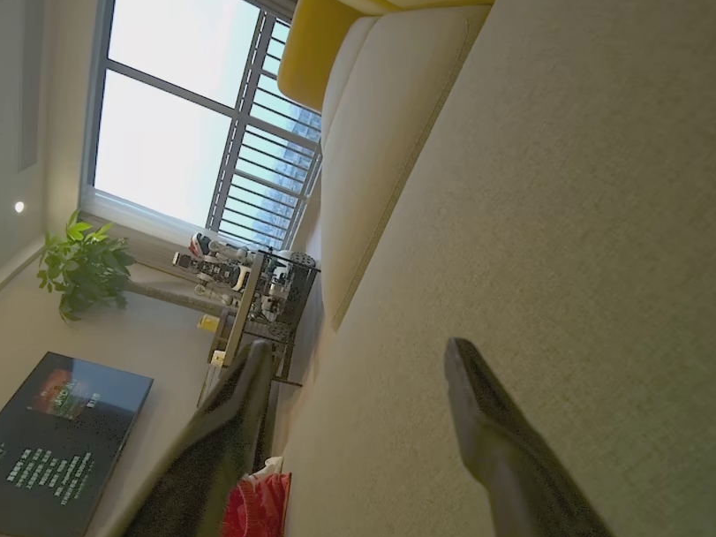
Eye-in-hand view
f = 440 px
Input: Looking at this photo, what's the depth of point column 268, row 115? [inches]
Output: 158.9 inches
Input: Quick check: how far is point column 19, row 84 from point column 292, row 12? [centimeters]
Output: 208.4 centimeters
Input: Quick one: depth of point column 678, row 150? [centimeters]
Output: 15.9 centimeters
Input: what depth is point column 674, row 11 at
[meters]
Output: 0.181 meters
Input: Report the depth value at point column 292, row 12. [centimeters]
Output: 344.7 centimeters
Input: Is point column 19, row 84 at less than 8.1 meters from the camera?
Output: Yep
